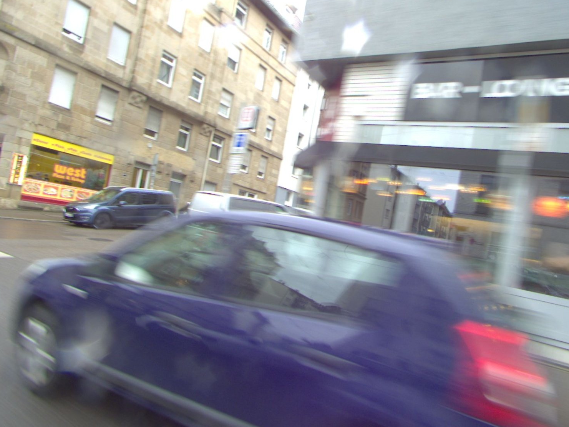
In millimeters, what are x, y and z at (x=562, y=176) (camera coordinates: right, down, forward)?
(3788, -488, 4956)

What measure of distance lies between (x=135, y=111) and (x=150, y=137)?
1710mm

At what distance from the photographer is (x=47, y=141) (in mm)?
18341

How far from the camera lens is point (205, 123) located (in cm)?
2540

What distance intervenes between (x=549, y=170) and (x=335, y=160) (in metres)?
3.30

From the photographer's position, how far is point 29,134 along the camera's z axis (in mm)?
17640

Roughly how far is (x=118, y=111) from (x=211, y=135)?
680 cm

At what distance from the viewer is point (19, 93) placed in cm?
1712

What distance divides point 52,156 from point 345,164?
71.7 feet

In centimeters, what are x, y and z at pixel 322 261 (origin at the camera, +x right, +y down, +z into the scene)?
(30, 36, 294)

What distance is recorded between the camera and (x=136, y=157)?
870 inches

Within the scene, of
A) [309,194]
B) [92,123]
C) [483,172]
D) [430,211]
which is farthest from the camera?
[309,194]

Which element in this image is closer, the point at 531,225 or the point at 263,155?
the point at 531,225

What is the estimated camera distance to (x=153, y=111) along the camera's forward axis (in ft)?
74.9

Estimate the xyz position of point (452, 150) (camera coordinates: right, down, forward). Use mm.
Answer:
(2547, -921, 5621)

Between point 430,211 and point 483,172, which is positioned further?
point 430,211

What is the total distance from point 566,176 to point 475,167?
3.79ft

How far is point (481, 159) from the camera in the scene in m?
5.38

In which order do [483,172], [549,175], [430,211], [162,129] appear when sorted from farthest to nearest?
[162,129] > [430,211] > [483,172] > [549,175]

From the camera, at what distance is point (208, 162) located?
26.4 m

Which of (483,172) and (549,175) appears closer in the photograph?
(549,175)

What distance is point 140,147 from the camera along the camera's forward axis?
2223cm

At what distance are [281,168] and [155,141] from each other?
12.8 meters
